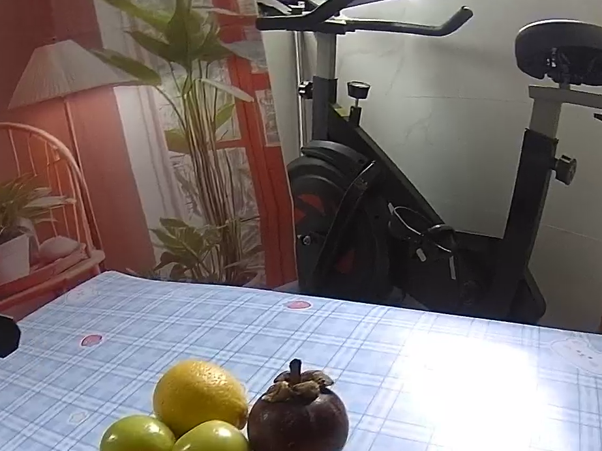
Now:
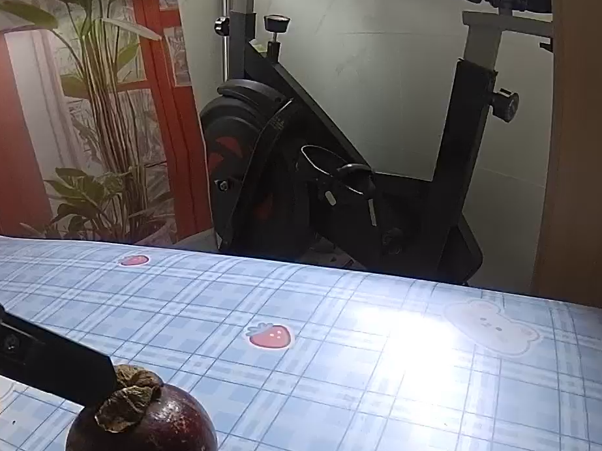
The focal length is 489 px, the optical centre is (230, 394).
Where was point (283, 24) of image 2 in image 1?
[364, 90]
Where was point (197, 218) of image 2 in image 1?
[284, 270]
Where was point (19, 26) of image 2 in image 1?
[126, 81]
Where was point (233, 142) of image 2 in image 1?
[316, 199]
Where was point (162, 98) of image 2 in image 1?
[255, 157]
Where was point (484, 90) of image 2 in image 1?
[547, 156]
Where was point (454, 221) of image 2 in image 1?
[522, 273]
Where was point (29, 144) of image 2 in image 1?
[136, 194]
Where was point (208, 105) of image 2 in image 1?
[292, 163]
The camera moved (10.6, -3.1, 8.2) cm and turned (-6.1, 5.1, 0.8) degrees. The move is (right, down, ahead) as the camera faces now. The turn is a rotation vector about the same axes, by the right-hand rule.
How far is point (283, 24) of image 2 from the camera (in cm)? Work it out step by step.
Match in image 1: (364, 90)
Lens distortion: too large to triangulate
Depth ≈ 78.1 cm
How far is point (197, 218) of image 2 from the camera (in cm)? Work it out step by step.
Match in image 1: (284, 270)
Lens distortion: too large to triangulate
Depth ≈ 112.6 cm
